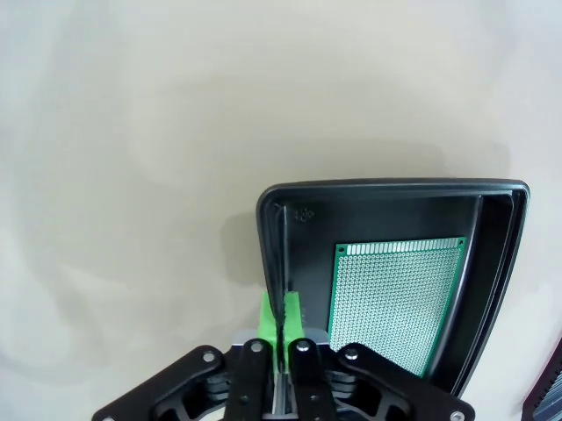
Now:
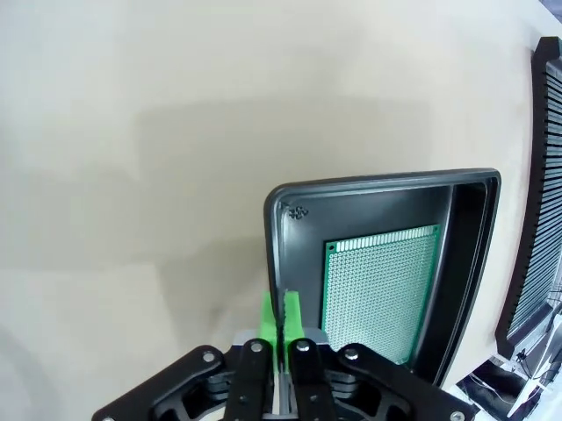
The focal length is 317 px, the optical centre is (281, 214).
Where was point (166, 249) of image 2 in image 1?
[72, 307]
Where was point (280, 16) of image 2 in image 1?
[143, 47]
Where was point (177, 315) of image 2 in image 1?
[96, 360]
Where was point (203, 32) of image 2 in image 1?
[61, 93]
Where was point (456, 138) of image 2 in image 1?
hidden
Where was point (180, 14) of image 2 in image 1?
[41, 78]
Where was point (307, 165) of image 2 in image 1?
[198, 239]
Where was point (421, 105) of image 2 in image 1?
[404, 141]
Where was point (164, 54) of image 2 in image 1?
[33, 126]
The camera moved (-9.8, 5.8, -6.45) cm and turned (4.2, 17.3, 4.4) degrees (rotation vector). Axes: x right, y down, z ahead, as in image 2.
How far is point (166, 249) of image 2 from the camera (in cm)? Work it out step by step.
Match in image 1: (72, 307)
Lens distortion: too large to triangulate
Depth by eye ≈ 17.4 cm
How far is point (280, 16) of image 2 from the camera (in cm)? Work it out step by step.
Match in image 1: (143, 47)
Lens distortion: too large to triangulate
Depth by eye ≈ 16.2 cm
